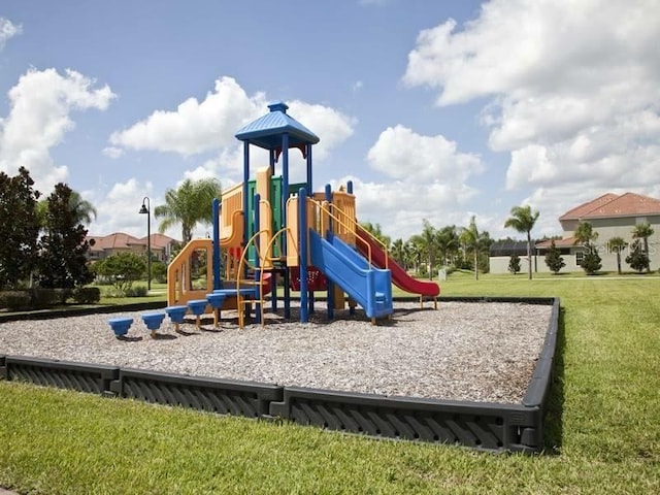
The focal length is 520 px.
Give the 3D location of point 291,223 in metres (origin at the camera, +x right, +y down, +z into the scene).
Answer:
(-0.88, -0.55, 11.84)

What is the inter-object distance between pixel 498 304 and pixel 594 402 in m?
11.0

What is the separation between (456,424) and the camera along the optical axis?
3961mm

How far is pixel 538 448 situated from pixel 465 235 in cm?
5236

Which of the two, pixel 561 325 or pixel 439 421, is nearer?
pixel 439 421

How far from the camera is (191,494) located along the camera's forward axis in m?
3.18

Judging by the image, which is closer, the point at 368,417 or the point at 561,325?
the point at 368,417

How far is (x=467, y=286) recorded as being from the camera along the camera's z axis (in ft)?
102

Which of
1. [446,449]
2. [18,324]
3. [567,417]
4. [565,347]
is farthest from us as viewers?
[18,324]

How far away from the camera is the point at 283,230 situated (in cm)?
1158

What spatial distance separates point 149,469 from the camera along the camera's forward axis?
11.5 ft

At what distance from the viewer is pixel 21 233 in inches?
815

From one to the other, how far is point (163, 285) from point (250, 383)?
4485 centimetres

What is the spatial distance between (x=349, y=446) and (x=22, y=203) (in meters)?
21.7

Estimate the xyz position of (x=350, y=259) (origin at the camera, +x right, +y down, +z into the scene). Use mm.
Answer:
(458, 270, 11789)

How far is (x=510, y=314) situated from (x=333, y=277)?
16.1 ft

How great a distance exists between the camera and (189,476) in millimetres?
3414

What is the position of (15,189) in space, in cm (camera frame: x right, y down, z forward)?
(-1270, -236, 2094)

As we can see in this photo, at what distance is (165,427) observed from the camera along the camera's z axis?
441 centimetres

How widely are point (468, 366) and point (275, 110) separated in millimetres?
8717

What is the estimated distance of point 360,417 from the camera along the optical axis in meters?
4.25

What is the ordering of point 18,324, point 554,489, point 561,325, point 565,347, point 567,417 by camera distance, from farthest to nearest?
point 18,324
point 561,325
point 565,347
point 567,417
point 554,489
